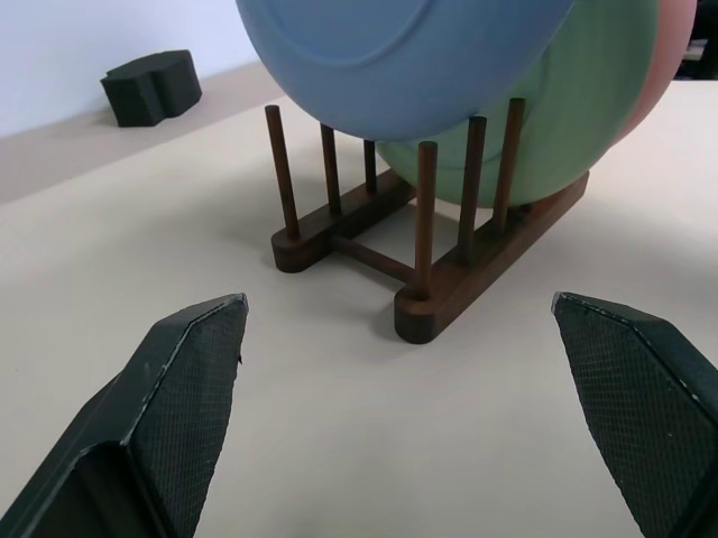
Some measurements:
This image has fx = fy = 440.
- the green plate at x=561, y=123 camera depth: 0.211 metres
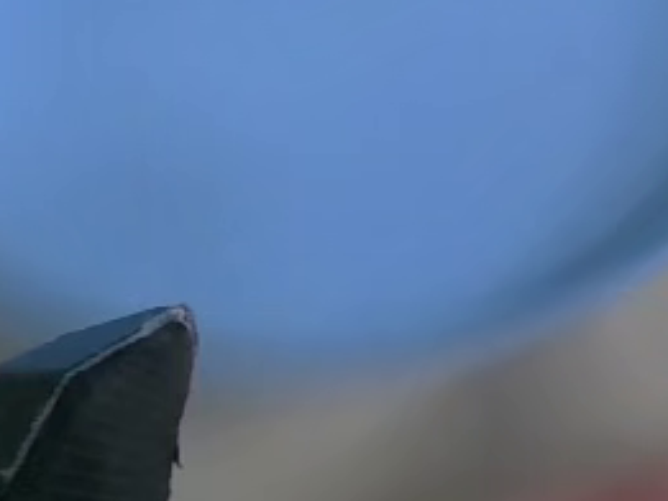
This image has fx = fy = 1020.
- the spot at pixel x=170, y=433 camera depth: 0.097 metres
